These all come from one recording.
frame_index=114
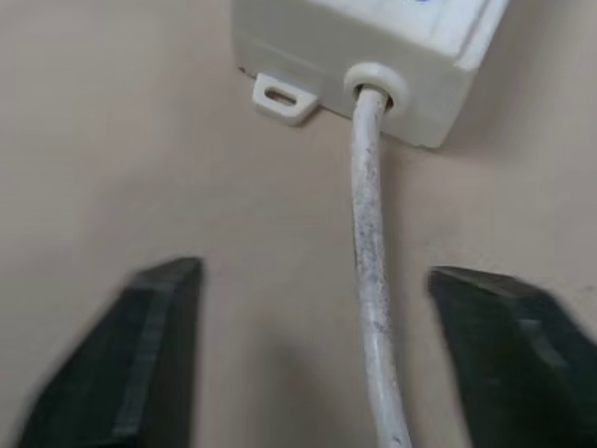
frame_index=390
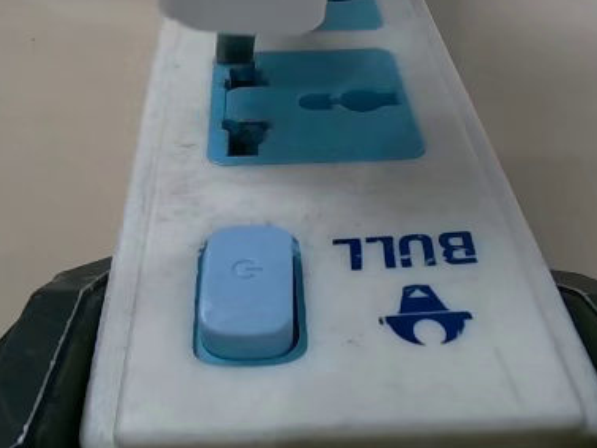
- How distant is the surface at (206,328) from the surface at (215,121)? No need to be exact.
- about 0.04 m
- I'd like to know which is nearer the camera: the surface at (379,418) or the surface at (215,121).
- the surface at (379,418)
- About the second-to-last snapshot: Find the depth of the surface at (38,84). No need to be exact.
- about 0.17 m
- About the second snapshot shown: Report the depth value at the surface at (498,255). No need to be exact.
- about 0.08 m
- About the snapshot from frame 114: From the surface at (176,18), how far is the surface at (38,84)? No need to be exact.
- about 0.05 m
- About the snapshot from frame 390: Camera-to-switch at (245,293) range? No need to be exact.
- about 0.07 m
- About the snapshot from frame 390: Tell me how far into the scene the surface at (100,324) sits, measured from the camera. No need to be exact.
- about 0.07 m
